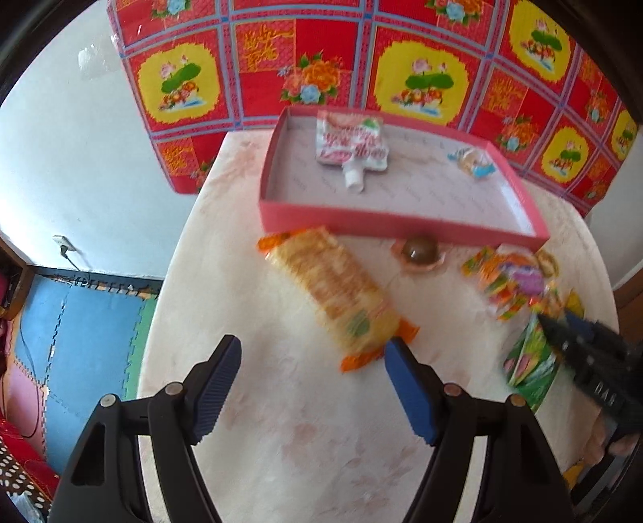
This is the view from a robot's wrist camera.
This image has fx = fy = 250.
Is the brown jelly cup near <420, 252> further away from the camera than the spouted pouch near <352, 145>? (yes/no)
no

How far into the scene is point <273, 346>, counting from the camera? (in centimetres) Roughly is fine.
roughly 14 cm

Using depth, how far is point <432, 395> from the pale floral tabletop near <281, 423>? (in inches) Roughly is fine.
roughly 3 in

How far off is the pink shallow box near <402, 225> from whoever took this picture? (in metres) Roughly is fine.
roughly 0.16 m

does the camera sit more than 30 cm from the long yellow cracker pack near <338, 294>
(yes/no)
no

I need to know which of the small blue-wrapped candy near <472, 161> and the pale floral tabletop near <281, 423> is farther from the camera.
the small blue-wrapped candy

